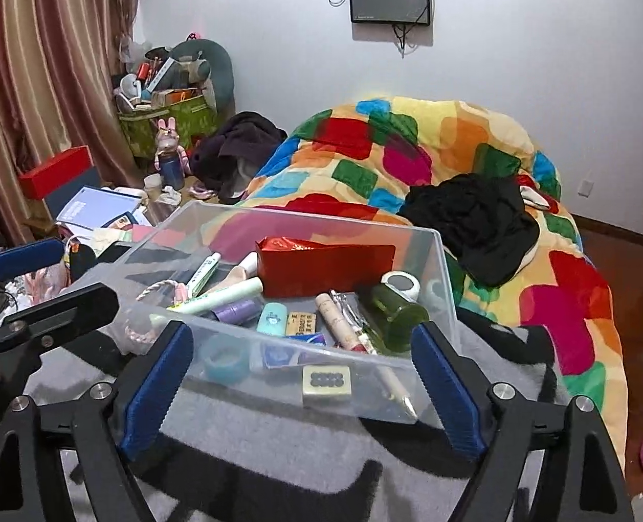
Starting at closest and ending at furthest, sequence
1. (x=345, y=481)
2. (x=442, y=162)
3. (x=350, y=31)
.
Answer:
(x=345, y=481) < (x=442, y=162) < (x=350, y=31)

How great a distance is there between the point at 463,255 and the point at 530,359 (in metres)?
0.347

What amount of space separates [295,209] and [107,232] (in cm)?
54.1

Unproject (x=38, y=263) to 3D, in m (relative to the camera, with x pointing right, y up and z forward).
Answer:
(-0.181, -0.005, 0.142)

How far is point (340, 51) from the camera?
1400 mm

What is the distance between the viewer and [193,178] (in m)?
1.186

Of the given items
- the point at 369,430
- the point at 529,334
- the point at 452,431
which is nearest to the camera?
the point at 452,431

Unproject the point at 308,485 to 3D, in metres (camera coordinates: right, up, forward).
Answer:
(-0.005, -0.139, 0.159)

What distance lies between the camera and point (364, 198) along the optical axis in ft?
2.275

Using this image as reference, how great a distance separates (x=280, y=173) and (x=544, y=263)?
0.630m

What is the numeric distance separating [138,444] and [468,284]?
547 mm

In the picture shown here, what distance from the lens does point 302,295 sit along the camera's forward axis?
11.54 inches

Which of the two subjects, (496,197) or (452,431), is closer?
(452,431)

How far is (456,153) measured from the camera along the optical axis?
749 millimetres

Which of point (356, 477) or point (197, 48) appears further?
point (197, 48)

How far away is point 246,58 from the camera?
1548 millimetres

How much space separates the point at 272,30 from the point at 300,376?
6.039 feet

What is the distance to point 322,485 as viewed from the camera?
159 mm

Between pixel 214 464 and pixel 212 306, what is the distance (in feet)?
0.432

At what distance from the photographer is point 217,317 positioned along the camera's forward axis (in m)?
0.249

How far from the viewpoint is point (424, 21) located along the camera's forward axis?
1.111 m

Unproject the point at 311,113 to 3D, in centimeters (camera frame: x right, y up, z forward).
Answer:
(-4.7, 85.0, 168.1)

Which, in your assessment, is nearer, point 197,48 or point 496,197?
point 496,197
